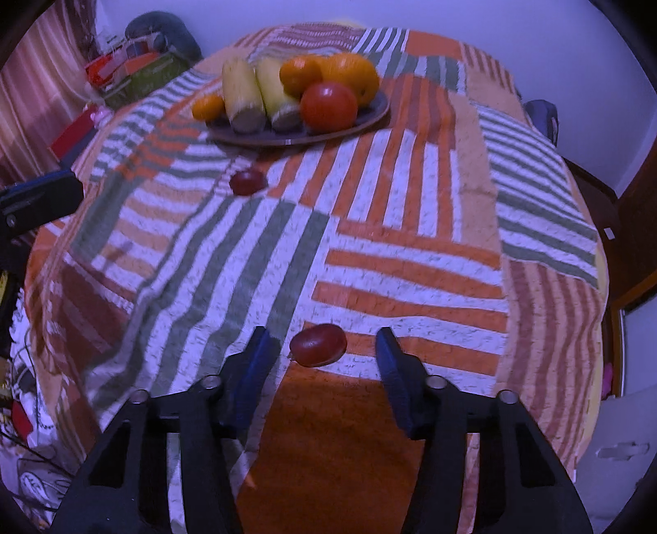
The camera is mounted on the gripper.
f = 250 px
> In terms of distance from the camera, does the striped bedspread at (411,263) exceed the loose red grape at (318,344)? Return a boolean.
True
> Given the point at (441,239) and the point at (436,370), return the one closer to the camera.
point at (436,370)
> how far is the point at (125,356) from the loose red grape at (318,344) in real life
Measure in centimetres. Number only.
11.5
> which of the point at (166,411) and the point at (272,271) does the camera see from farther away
point at (272,271)
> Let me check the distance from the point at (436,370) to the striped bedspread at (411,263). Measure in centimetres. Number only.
6.4
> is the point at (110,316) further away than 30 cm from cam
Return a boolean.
False
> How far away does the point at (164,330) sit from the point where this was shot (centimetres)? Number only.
11.9
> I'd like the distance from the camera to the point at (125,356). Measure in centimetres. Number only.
11.1
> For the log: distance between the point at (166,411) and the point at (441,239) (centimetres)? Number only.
17.0
